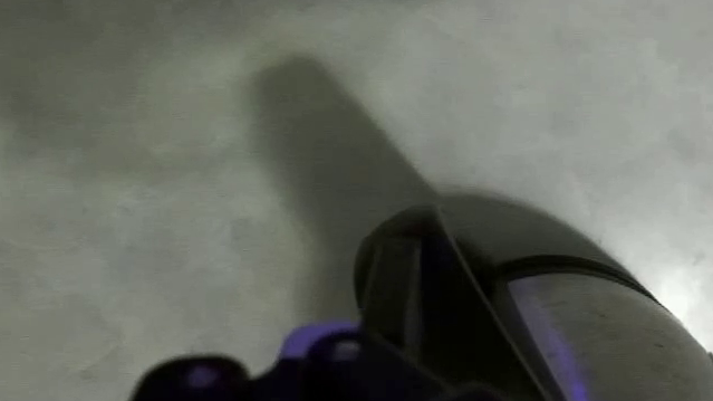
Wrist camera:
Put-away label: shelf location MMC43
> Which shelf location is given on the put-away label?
The shelf location given is MMC43.
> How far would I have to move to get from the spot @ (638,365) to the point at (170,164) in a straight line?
Roughly 0.276 m in a straight line.
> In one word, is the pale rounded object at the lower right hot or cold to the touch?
Unknown
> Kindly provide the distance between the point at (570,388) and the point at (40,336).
Looks like 0.316 m.
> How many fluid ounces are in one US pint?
16 fluid ounces
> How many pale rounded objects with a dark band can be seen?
Just one
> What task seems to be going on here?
Reaching for or handling an object
